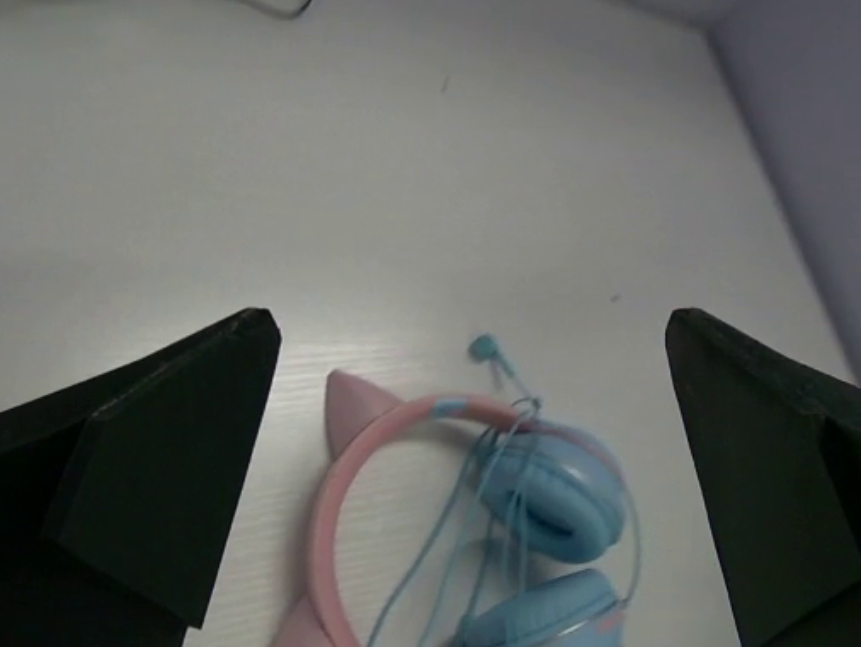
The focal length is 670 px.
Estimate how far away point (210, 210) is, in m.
0.404
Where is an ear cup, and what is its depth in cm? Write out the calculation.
Pixel: (570, 489)
Edge pixels: (504, 446), (613, 544)
Size in the image = √((613 − 504)² + (544 − 446)²) = 147 px
True size ≈ 8.4 cm
Depth = focal length × true size / size in the image = 670 × 8.4 / 147 = 38.3 cm
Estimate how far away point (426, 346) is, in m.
0.445
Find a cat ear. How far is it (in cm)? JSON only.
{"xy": [356, 400], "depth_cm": 40.0}
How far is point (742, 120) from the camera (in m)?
0.850
